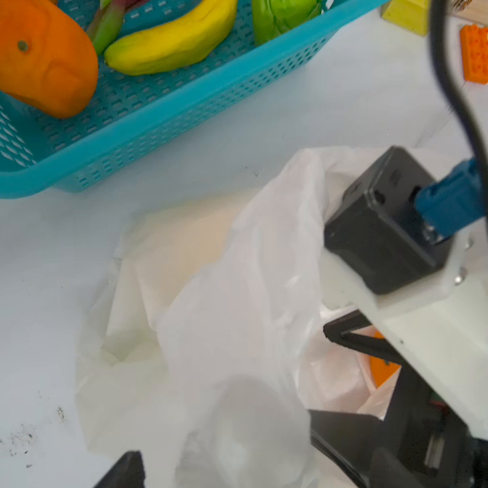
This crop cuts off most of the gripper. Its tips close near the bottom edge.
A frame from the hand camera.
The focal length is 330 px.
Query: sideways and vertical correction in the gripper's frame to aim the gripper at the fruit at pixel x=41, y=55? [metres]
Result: 0.15 metres left and 0.12 metres up.
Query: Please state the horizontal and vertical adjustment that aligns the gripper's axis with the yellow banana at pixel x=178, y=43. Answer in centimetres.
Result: 6 centimetres left and 13 centimetres up.
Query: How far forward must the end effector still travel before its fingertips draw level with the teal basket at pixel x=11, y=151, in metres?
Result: Around 0.19 metres.
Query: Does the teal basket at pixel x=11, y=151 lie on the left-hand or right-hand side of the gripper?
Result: Left.
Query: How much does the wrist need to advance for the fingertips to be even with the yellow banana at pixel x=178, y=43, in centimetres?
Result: Around 29 centimetres.
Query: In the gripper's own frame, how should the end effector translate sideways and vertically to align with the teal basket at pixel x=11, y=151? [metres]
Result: 0.17 metres left and 0.06 metres up.
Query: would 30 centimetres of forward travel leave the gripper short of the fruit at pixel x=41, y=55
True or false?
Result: False.
